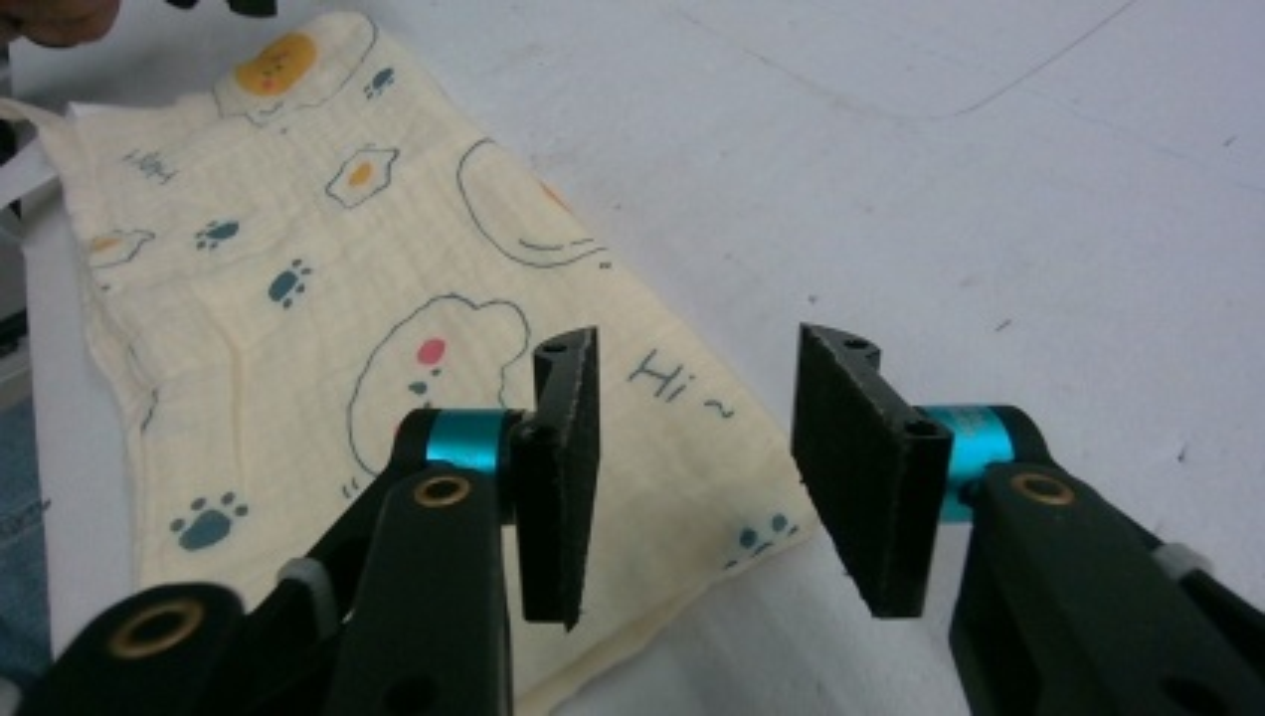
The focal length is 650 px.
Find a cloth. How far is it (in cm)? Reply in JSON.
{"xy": [341, 261], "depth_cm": 21.1}
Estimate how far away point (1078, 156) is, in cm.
17.6
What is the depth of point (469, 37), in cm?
27.9
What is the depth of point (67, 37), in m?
0.280
